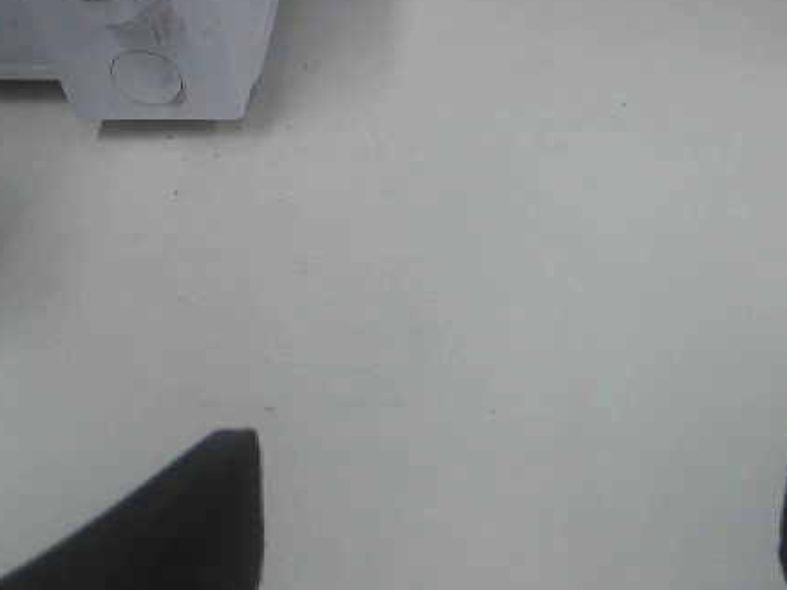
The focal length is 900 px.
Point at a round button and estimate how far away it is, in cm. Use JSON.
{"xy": [145, 75], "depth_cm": 48.5}
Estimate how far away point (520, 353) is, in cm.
42.3
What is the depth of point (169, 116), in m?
0.507
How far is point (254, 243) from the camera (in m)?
0.470
